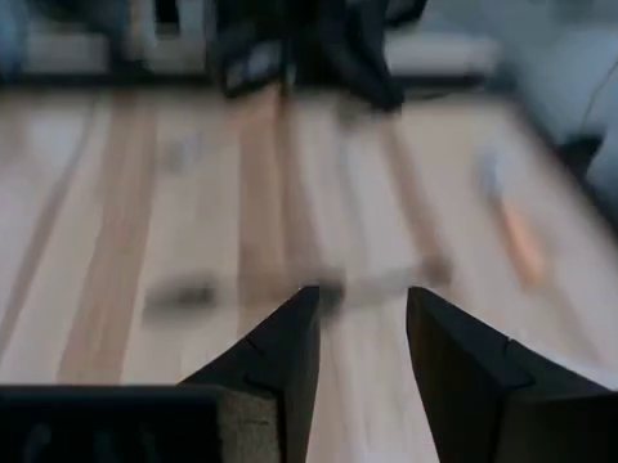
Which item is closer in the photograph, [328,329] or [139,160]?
[328,329]

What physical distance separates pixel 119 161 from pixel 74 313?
195 mm

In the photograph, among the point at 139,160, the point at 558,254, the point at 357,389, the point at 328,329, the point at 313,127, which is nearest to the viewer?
the point at 357,389

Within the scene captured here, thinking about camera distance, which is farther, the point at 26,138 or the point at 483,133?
the point at 483,133

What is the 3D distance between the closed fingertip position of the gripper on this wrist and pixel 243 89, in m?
0.223

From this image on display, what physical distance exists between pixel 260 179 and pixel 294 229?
8.2cm

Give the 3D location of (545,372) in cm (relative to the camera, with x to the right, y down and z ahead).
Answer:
(3.6, 2.2, 6.2)

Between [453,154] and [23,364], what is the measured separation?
48.8 cm

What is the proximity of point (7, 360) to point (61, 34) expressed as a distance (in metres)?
0.520

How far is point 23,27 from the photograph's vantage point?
23.45 inches

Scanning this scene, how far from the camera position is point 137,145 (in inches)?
19.61

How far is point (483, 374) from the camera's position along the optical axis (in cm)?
6.6

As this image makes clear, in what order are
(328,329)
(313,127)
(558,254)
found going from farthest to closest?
1. (313,127)
2. (558,254)
3. (328,329)

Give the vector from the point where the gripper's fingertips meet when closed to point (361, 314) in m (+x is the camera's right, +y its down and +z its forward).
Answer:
(0.031, 0.054, 0.257)

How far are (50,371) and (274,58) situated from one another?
0.931 ft

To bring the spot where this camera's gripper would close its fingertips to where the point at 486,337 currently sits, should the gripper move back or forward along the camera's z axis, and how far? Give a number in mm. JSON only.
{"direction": "back", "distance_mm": 34}

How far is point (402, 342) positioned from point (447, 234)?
0.139 m

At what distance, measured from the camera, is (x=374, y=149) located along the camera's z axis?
0.518 meters

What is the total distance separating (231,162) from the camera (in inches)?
19.24

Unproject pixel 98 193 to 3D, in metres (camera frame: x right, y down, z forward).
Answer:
(-0.220, -0.040, 0.444)

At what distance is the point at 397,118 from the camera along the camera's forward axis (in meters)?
0.566

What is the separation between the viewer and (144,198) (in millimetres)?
442

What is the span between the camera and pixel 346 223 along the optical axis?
43.5cm

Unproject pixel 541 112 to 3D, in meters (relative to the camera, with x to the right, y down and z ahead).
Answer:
(0.328, -0.168, 0.574)

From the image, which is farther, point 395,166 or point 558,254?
point 395,166

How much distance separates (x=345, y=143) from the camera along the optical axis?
52.4 centimetres

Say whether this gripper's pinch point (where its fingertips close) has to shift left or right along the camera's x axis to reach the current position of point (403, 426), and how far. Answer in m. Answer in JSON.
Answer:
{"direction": "right", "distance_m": 0.056}
